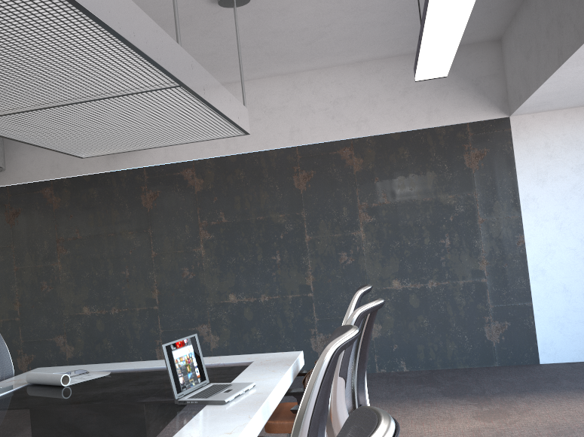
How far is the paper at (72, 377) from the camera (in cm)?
413.0
